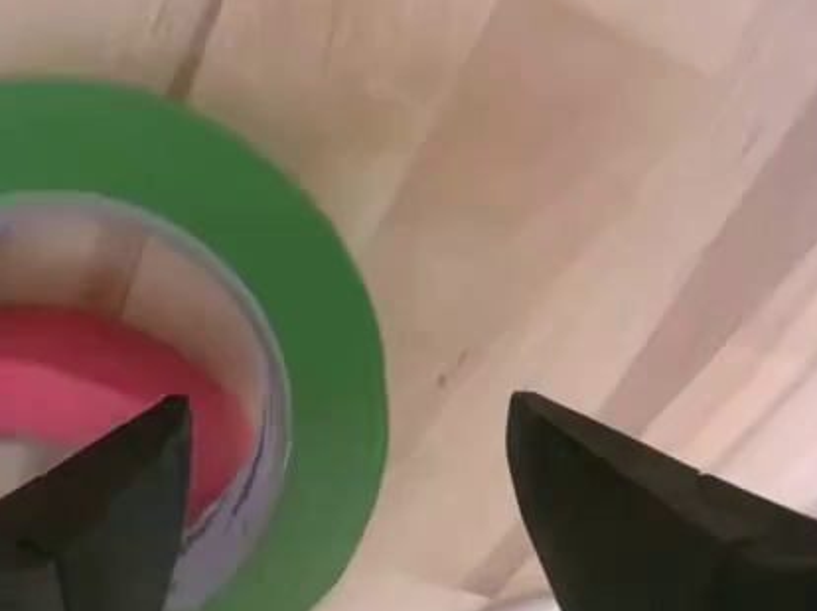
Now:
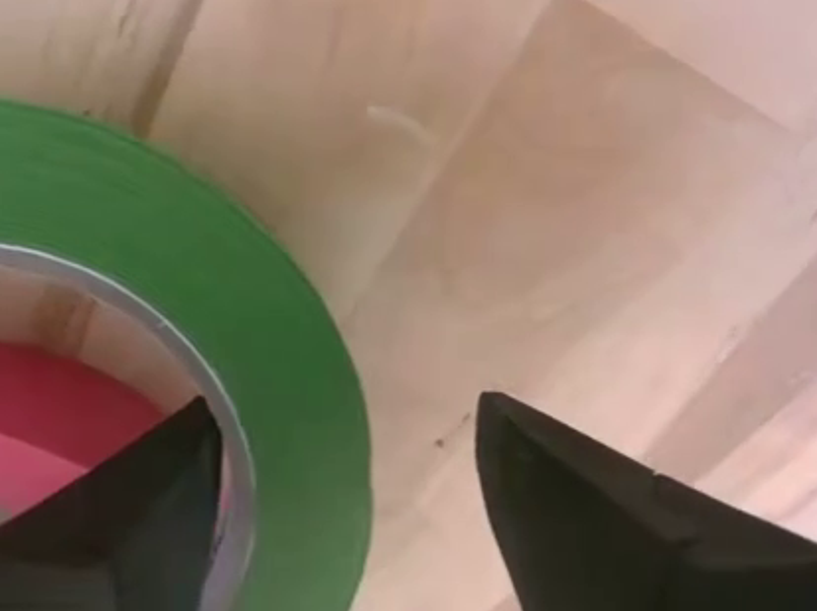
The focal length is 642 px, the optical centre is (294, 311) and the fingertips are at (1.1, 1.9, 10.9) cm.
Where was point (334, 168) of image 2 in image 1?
[342, 133]
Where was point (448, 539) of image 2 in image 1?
[452, 472]
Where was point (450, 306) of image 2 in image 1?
[447, 247]
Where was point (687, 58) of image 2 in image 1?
[625, 22]
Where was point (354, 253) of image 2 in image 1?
[362, 204]
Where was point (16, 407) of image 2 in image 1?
[76, 358]
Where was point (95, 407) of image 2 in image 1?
[140, 359]
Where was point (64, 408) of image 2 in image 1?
[115, 359]
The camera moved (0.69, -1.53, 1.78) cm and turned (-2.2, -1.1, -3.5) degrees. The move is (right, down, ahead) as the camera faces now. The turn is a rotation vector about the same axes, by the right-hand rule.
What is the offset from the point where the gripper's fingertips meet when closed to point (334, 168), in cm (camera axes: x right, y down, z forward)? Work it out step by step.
Same point in image 1: (342, 133)
Lens distortion: small
Corrected for the turn = (342, 133) rotated by (2.2, 1.1, 3.5) degrees = (367, 110)
Disparity in y = 110 − 168 = -58 px
Pixels from centre = 110 − 311 = -201 px
Depth = (focal length × move down − pixels from centre × move ahead) / disparity = (642 × (-1.53) − (-201) × 1.78) / (-58) = (-982.26 − (-357.78)) / (-58) = -624.48 / (-58) = 10.8 cm
Right of the camera = (x − centre x) × depth / focal length = (334 − 294) × 10.8 / 642 = 0.7 cm
Down from the camera = (y − centre y) × depth / focal length = (168 − 311) × 10.8 / 642 = -2.4 cm
Offset = (right, down, depth) − fingertips = (0.7, -2.4, 10.8) − (1.1, 1.9, 10.9) = (-0.4, -4.3, -0.1) cm
Between the fingers? no
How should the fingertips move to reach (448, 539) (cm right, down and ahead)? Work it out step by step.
Same point in image 1: (452, 472)
Lens distortion: small
Corrected for the turn = (452, 472) rotated by (2.2, 1.1, 3.5) degrees = (454, 456)
Disparity in y = 456 − 539 = -83 px
Pixels from centre = 456 − 311 = 145 px
Depth = (focal length × move down − pixels from centre × move ahead) / disparity = (642 × (-1.53) − 145 × 1.78) / (-83) = (-982.26 − 258.1) / (-83) = -1240.36 / (-83) = 14.9 cm
Right of the camera = (x − centre x) × depth / focal length = (448 − 294) × 14.9 / 642 = 3.6 cm
Down from the camera = (y − centre y) × depth / focal length = (539 − 311) × 14.9 / 642 = 5.3 cm
Offset = (right, down, depth) − fingertips = (3.6, 5.3, 14.9) − (1.1, 1.9, 10.9) = (2.5, 3.4, 4.0) cm
Between the fingers? no
